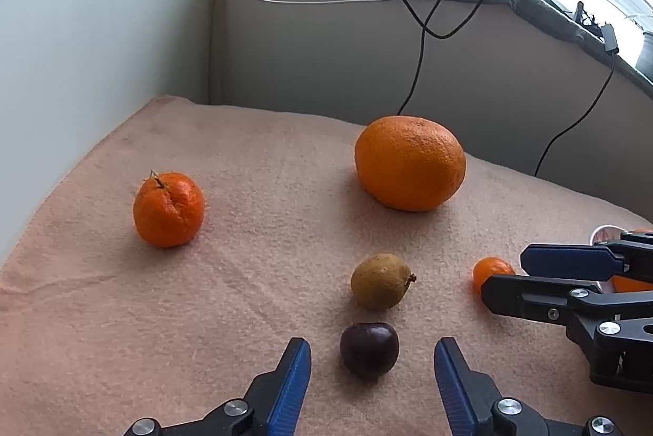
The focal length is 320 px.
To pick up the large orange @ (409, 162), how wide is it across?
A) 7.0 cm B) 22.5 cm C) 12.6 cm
A
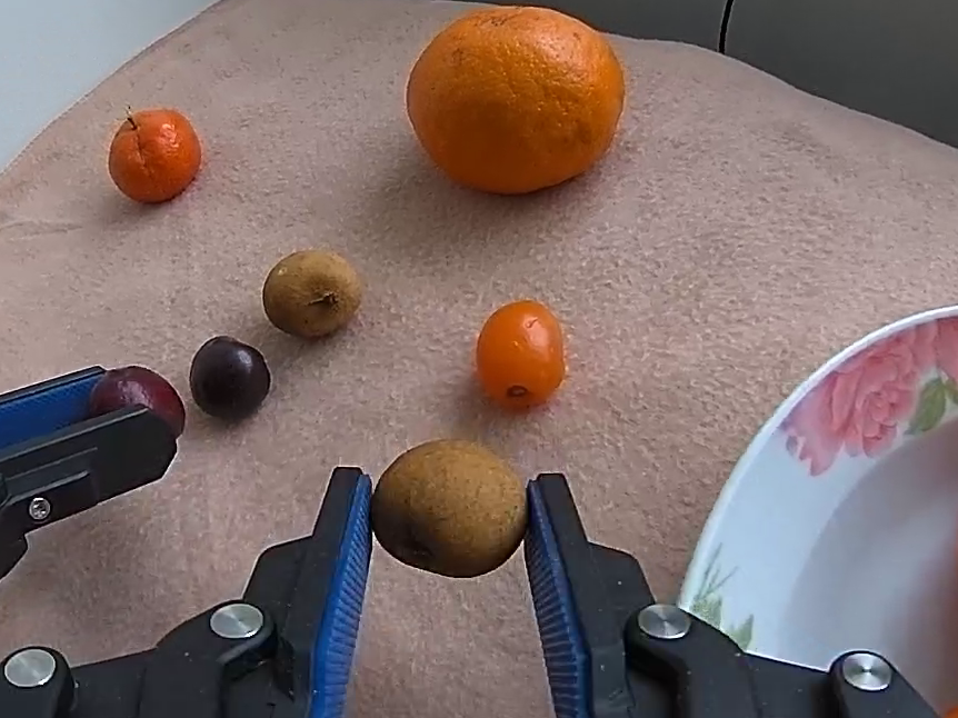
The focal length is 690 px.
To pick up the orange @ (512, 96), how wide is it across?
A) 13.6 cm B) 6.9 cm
B
